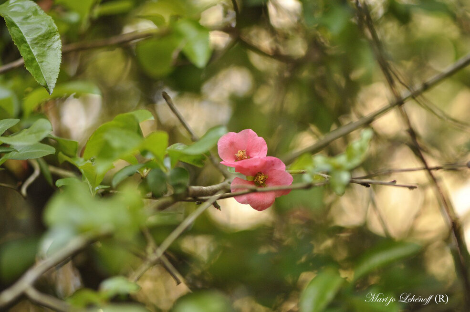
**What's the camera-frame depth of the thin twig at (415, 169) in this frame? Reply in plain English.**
Approximately 37.5 cm.

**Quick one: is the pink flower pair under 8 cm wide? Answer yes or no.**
yes

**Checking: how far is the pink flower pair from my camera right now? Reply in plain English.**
About 32.5 cm from the camera.

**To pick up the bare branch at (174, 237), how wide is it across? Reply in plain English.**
I'd say 0.4 cm.

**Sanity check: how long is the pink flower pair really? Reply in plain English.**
5.1 cm end to end.

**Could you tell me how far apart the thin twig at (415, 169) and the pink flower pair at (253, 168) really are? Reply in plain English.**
About 12.6 cm apart.

